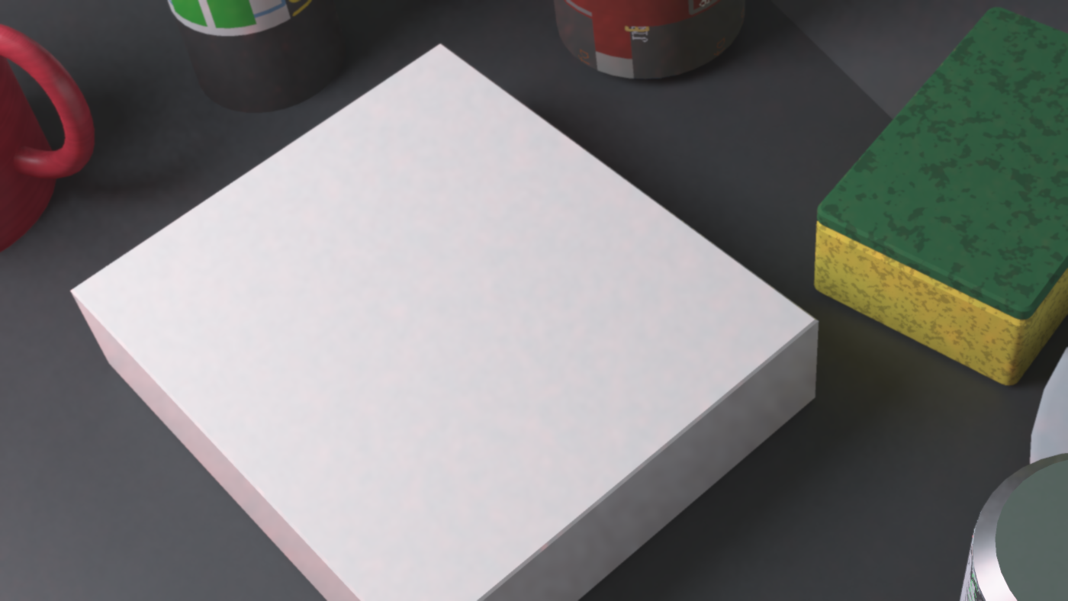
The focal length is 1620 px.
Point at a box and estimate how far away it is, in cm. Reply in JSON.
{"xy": [451, 348], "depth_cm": 49.0}
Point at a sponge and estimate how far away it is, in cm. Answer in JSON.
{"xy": [963, 204], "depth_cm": 50.4}
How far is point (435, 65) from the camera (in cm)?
56.8
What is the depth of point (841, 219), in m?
0.506
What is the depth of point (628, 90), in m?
0.609
